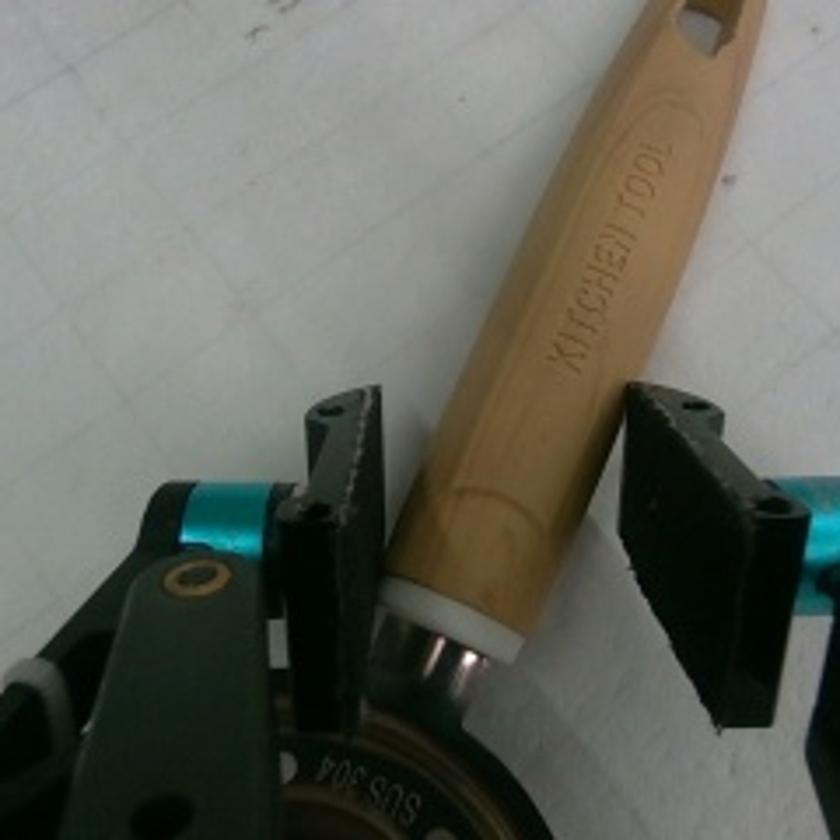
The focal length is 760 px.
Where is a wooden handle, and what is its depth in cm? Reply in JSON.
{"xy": [505, 481], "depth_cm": 9.7}
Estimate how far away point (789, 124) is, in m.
0.127
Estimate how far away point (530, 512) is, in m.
0.096
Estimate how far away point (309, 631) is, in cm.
6.9
